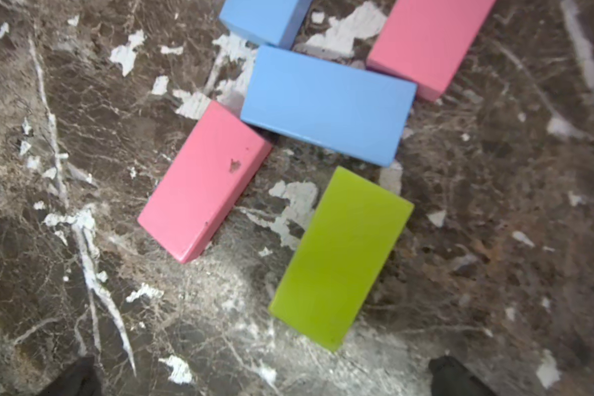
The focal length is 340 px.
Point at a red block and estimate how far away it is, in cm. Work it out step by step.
Pixel: (224, 152)
Edges: (161, 245), (243, 123)
Span in pixels = √((243 - 161)² + (245 - 123)²) = 147 px
Physical span ≈ 6.0 cm
Depth = focal length · physical span / span in pixels = 340 · 6.0 / 147 = 13.9 cm
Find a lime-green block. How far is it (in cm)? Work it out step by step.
Pixel: (359, 221)
Edges: (300, 332), (376, 185)
Span in pixels = √((376 - 300)² + (332 - 185)²) = 165 px
Physical span ≈ 5.9 cm
Depth = focal length · physical span / span in pixels = 340 · 5.9 / 165 = 12.2 cm
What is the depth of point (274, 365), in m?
0.150
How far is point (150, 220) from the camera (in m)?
0.147
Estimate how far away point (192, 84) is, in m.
0.158
